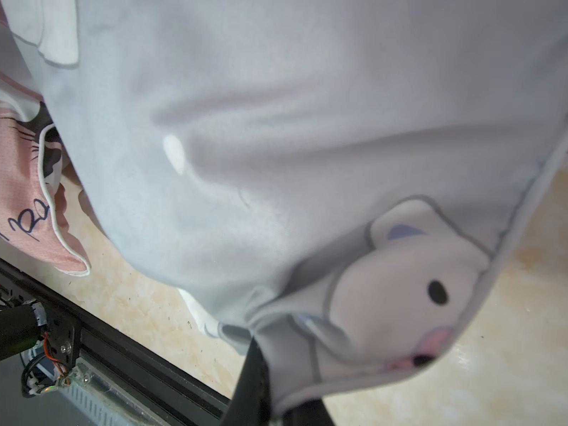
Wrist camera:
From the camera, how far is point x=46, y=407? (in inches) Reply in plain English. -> From the viewpoint of this photo, point x=46, y=407 is 15 in away.
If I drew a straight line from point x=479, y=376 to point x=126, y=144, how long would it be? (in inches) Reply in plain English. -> A straight line from point x=479, y=376 to point x=126, y=144 would be 10 in long.
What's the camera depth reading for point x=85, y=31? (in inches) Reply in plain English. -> The image puts point x=85, y=31 at a depth of 4 in.
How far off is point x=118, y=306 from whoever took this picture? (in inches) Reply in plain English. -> The distance from the camera to point x=118, y=306 comes out to 12 in.
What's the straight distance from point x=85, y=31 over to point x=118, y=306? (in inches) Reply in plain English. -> Point x=85, y=31 and point x=118, y=306 are 12 in apart.
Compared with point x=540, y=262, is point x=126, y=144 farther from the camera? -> No.
